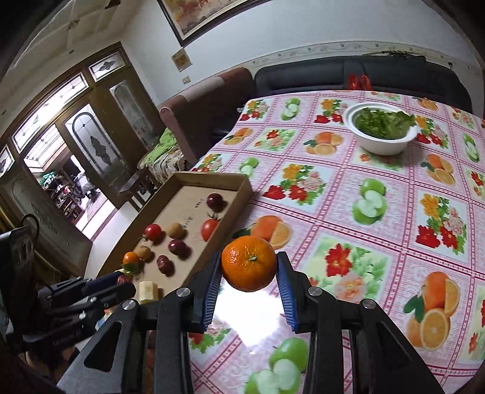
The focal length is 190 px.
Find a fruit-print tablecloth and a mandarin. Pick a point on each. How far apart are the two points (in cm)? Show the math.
Fruit-print tablecloth: at (363, 242), depth: about 18.9 cm
Mandarin: at (249, 262), depth: about 10.4 cm
Gap across the image: about 13.8 cm
Depth gap = 18.9 - 10.4 = 8.5 cm
Distance = sqrt(gap across the image^2 + depth gap^2) = sqrt(13.8^2 + 8.5^2) = 16.2 cm
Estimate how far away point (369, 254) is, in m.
0.177
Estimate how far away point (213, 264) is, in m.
0.103
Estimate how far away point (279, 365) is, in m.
0.133
